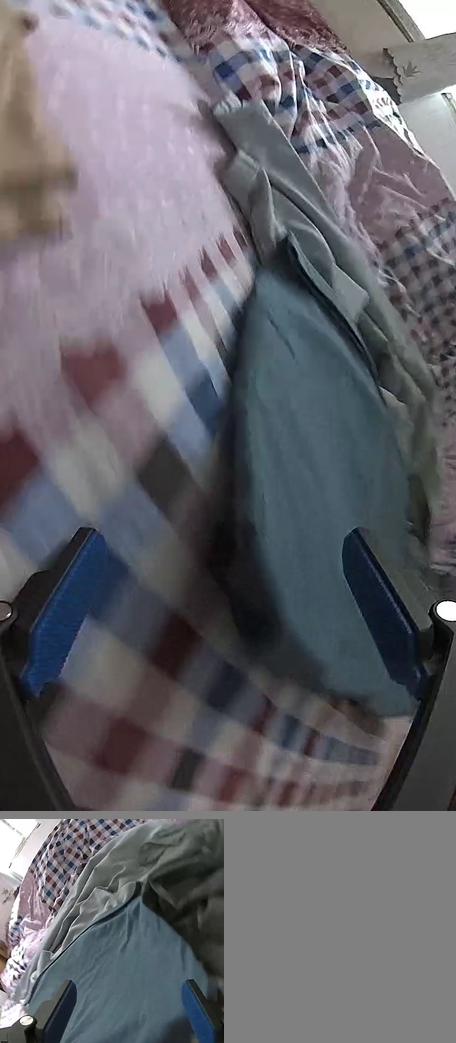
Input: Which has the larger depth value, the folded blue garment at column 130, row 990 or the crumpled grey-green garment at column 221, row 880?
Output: folded blue garment
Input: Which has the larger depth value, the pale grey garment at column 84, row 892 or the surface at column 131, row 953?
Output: pale grey garment at column 84, row 892
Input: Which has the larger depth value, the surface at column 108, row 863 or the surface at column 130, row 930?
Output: surface at column 108, row 863
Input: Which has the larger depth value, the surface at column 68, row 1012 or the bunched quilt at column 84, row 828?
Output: bunched quilt at column 84, row 828
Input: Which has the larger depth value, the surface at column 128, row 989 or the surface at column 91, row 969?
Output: surface at column 91, row 969
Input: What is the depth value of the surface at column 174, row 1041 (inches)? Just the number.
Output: 6.1
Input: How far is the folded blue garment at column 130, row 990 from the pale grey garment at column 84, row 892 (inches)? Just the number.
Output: 17.6
